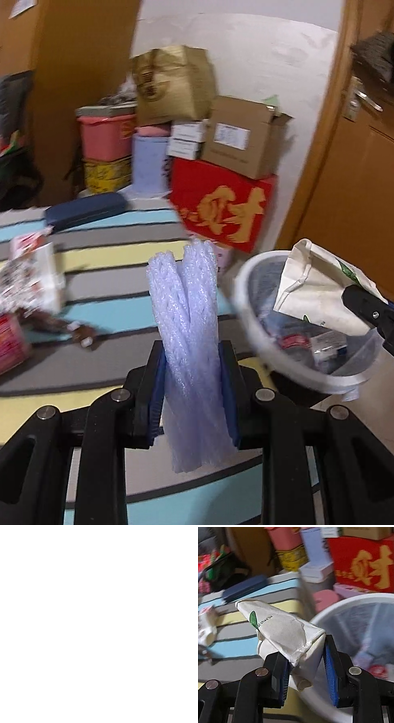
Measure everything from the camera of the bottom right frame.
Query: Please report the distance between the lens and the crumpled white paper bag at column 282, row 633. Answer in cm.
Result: 10.8 cm.
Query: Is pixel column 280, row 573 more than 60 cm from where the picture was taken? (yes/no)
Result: Yes.
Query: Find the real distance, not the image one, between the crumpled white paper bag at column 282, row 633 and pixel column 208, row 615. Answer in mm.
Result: 307 mm.
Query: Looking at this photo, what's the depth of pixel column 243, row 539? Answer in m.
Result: 0.972 m.
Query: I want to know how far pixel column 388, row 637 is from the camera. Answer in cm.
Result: 30.9 cm.
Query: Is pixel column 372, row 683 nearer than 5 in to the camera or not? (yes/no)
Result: Yes.
